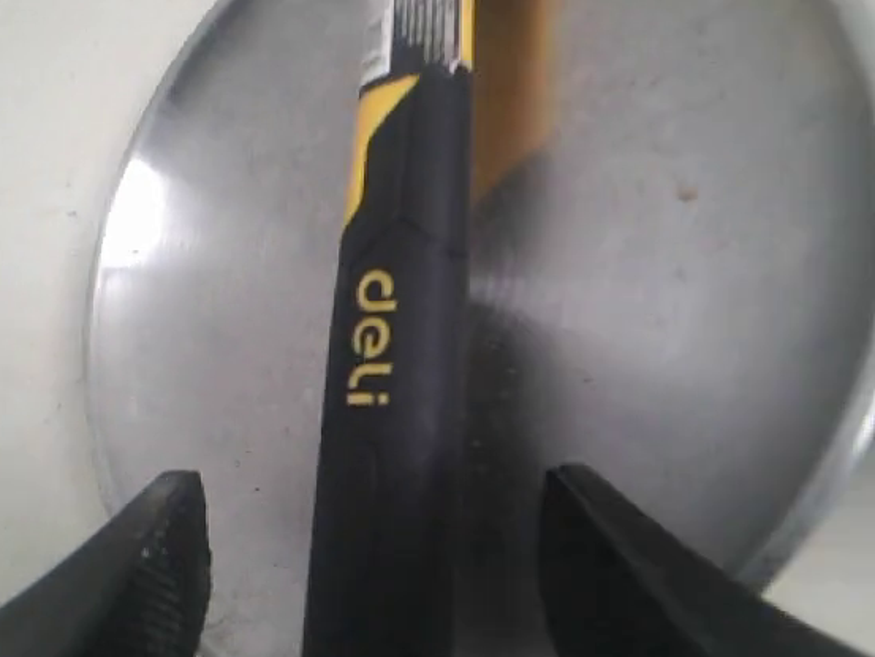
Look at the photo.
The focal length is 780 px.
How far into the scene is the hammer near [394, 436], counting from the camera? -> 11.2 cm
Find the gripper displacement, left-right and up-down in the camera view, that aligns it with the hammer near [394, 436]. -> 0.3 cm to the right, 1.8 cm up
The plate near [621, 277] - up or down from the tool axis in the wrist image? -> up
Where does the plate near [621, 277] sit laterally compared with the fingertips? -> 5.5 cm to the right
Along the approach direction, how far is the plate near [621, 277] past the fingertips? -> 6.3 cm
